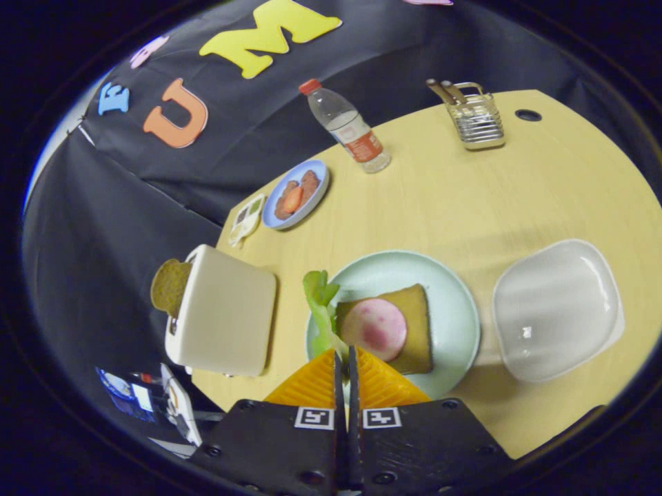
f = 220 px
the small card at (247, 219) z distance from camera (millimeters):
634
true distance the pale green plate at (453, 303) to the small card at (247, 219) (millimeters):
601
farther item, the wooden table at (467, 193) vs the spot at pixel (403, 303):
wooden table at (467, 193)
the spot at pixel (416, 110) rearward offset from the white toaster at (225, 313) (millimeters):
201
